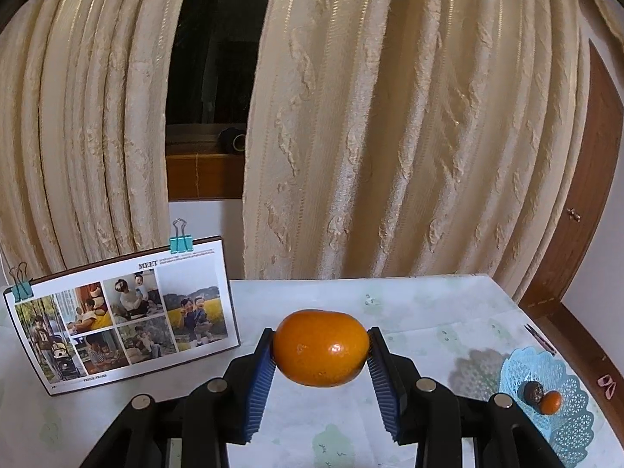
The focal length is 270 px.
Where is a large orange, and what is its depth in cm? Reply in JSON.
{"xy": [320, 348], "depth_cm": 9.5}
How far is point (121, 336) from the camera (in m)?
0.226
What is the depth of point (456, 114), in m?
0.505
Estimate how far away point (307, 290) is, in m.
0.413
